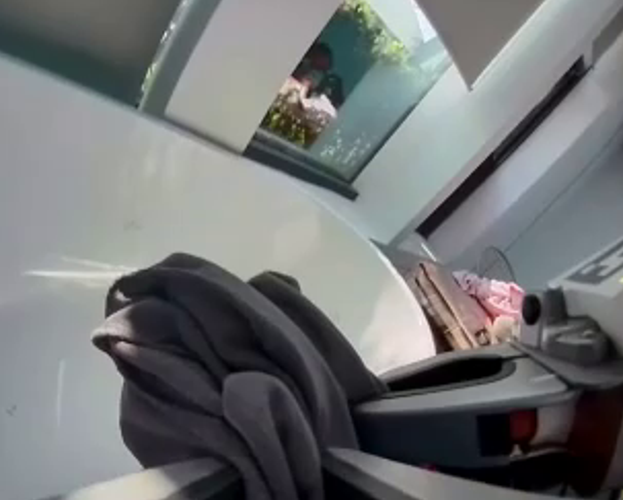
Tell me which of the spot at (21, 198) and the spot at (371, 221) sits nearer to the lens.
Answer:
the spot at (21, 198)
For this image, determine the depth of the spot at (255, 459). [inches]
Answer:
3.1 in
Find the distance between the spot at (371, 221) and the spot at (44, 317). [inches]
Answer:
49.0 in
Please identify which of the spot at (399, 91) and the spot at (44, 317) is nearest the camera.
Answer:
the spot at (44, 317)
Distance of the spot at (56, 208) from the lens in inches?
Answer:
17.8 in
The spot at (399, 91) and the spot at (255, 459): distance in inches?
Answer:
58.0 in
